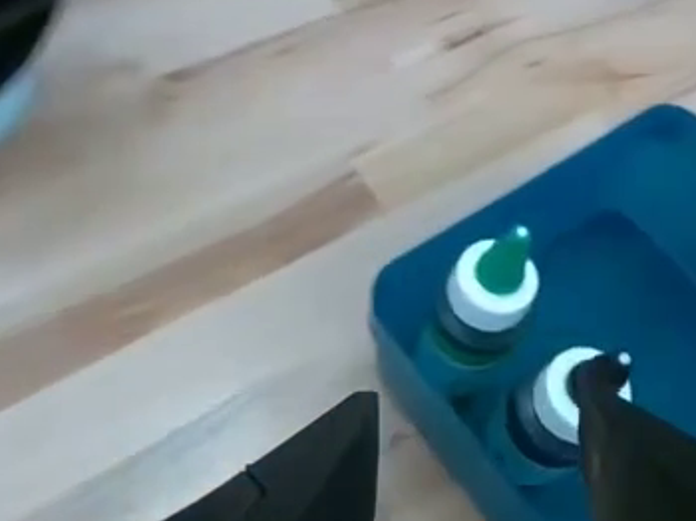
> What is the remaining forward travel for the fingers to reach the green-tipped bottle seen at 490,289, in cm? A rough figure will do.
10
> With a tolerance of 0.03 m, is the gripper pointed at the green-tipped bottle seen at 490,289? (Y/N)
Y
